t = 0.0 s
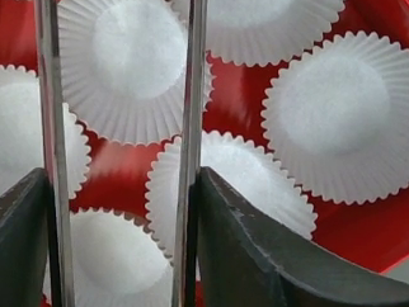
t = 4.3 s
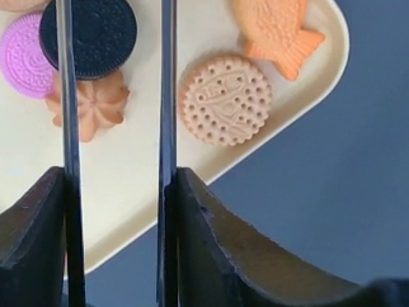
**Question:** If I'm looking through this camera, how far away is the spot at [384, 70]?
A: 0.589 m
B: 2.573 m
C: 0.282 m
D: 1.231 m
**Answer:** C: 0.282 m

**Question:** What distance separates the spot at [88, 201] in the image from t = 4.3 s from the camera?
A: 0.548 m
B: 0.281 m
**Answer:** B: 0.281 m

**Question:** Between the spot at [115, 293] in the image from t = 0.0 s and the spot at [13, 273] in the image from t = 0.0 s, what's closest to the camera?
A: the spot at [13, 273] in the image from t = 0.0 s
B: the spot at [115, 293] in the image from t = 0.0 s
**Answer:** A: the spot at [13, 273] in the image from t = 0.0 s

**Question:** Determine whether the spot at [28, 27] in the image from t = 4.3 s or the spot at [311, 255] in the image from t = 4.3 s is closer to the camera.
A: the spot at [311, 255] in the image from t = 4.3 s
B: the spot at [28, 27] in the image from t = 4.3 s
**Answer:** B: the spot at [28, 27] in the image from t = 4.3 s

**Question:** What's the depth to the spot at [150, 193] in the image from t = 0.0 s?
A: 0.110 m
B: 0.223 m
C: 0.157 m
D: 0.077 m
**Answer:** B: 0.223 m

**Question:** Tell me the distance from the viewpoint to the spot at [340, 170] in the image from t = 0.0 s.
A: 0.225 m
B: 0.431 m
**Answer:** A: 0.225 m

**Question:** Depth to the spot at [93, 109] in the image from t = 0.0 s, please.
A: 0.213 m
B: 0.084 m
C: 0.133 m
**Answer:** A: 0.213 m

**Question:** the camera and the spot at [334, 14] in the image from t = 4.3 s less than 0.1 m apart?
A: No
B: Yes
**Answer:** A: No

